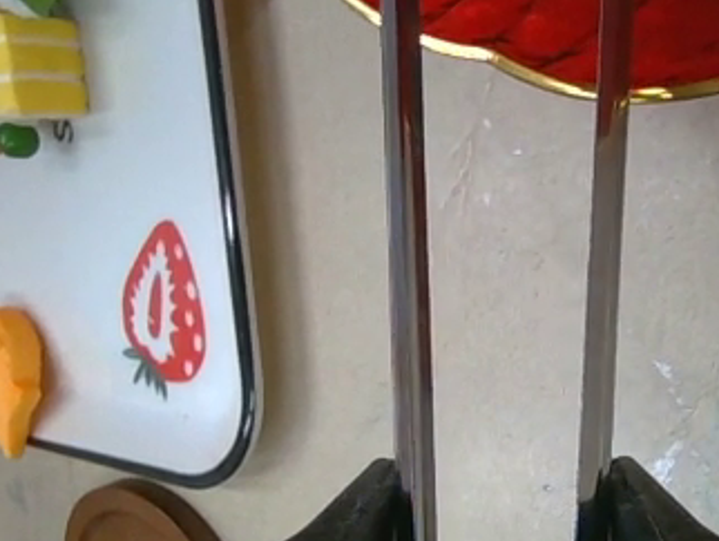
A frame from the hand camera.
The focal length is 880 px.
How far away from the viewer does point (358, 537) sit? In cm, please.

The camera is 10.3 cm from point (358, 537).

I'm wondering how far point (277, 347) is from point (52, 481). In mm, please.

They're about 174 mm apart.

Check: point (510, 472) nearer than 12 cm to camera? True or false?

false

